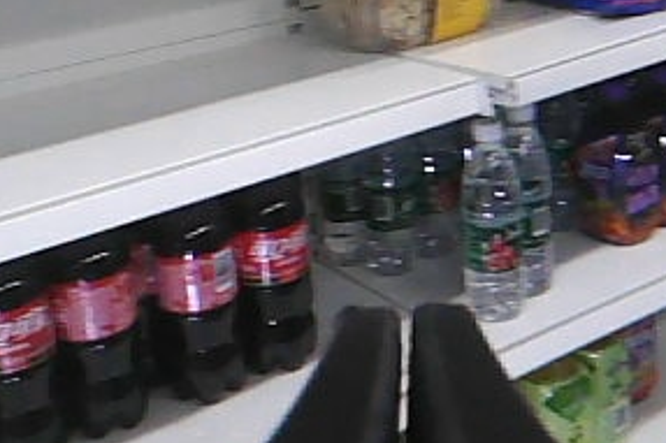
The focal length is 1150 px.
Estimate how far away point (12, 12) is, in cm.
115.5
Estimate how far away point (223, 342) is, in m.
1.12
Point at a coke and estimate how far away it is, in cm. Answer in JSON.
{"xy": [274, 302], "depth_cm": 113.9}
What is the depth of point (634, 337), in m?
1.41
